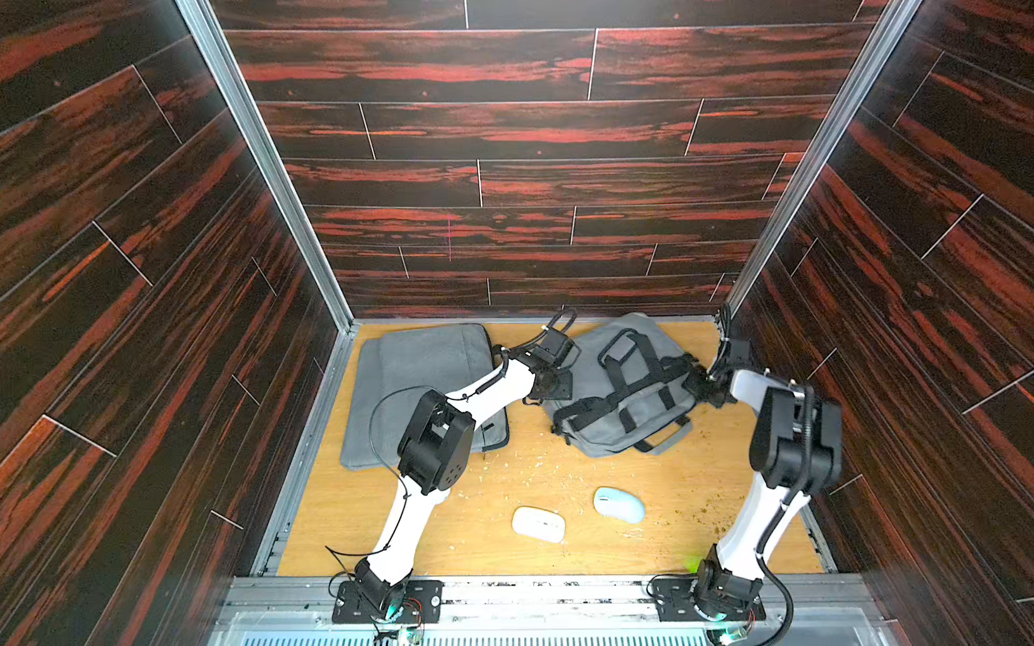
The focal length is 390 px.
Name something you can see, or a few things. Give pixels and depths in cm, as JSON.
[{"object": "middle grey laptop sleeve", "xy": [432, 356], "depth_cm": 104.3}, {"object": "front aluminium rail", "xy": [482, 612], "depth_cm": 74.5}]
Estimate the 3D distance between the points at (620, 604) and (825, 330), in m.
0.710
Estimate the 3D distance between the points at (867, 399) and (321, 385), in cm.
127.1
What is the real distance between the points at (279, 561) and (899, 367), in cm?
121.0
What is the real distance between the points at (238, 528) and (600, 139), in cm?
108.1
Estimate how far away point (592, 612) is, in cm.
74.2
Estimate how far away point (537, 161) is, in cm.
85.7
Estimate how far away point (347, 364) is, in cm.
111.1
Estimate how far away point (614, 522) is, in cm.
84.3
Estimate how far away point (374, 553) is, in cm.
64.3
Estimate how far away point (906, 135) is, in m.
0.672
